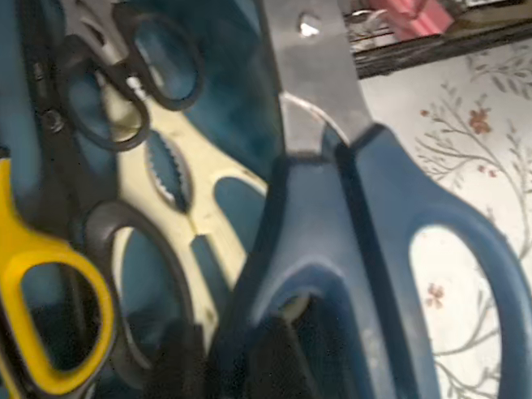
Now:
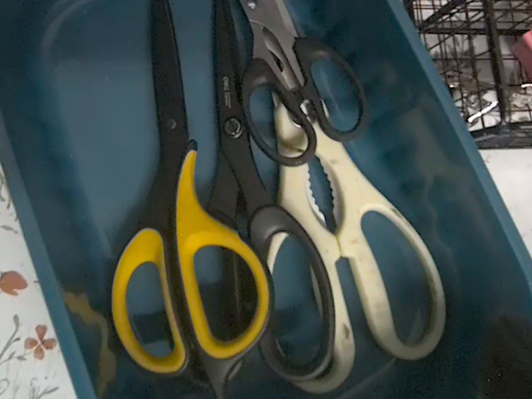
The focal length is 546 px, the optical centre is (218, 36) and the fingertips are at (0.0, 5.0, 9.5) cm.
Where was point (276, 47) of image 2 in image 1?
[93, 18]
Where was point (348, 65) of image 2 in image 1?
[176, 24]
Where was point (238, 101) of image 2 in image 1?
[53, 88]
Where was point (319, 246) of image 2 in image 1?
[167, 232]
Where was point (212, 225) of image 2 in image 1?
[35, 240]
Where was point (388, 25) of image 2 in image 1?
out of view
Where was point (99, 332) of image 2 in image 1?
out of view
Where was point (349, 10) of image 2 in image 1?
out of view
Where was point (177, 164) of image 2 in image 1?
out of view
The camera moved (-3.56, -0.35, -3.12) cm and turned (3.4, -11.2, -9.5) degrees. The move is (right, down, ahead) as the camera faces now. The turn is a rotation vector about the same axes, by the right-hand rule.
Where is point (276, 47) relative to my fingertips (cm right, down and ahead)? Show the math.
Match in image 1: (93, 18)
Lens distortion: small
With the camera's turn undone = (93, 18) rotated by (-3.4, 11.2, 9.5) degrees = (203, 39)
Shift in x = 203 - 276 = -73 px
Pixels from centre = 203 - 218 = -15 px
Depth = (focal length * move right - pixels from centre * move ahead) / shift = (546 * (-3.56) - (-15) * (-3.12)) / (-73) = (-1943.76 - 46.8) / (-73) = -1990.56 / (-73) = 27.3 cm
Right of the camera = (x - centre x) * depth / focal length = (276 - 218) * 27.3 / 546 = 2.9 cm
Down from the camera = (y - centre y) * depth / focal length = (47 - 36) * 27.3 / 546 = 0.6 cm
From the fingertips = (right, down, depth) - fingertips = (2.9, 0.6, 27.3) - (0.0, 5.0, 9.5) = (2.9, -4.4, 17.8) cm
If I closed now, would that point be between the fingertips? no
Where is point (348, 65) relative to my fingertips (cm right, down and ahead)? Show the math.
Match in image 1: (176, 24)
Lens distortion: small
With the camera's turn undone = (176, 24) rotated by (-3.4, 11.2, 9.5) degrees = (283, 58)
Shift in x = 283 - 348 = -65 px
Pixels from centre = 283 - 218 = 65 px
Depth = (focal length * move right - pixels from centre * move ahead) / shift = (546 * (-3.56) - 65 * (-3.12)) / (-65) = (-1943.76 - (-202.8)) / (-65) = -1740.96 / (-65) = 26.8 cm
Right of the camera = (x - centre x) * depth / focal length = (348 - 218) * 26.8 / 546 = 6.4 cm
Down from the camera = (y - centre y) * depth / focal length = (65 - 36) * 26.8 / 546 = 1.4 cm
From the fingertips = (right, down, depth) - fingertips = (6.4, 1.4, 26.8) - (0.0, 5.0, 9.5) = (6.4, -3.6, 17.3) cm
If I closed now, would that point be between the fingertips? no
